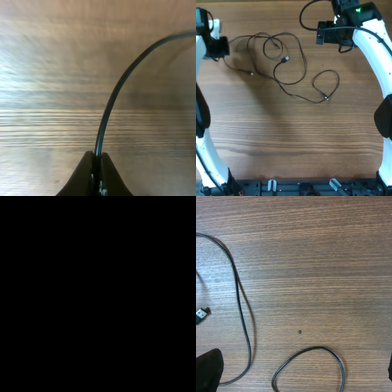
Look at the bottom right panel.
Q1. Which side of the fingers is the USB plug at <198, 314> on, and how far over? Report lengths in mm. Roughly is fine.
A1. 162 mm left

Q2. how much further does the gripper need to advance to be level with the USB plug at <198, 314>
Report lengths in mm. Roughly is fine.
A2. approximately 148 mm

